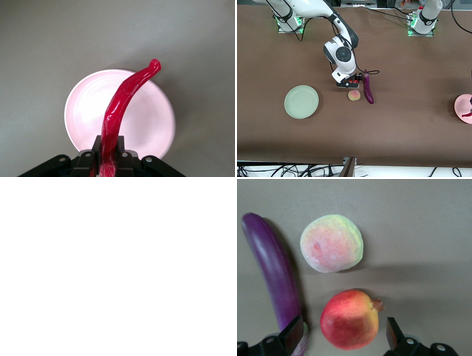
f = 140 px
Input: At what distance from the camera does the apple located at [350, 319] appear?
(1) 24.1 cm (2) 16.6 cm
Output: (2) 16.6 cm
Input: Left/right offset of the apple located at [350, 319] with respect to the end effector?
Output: 0.5 cm right
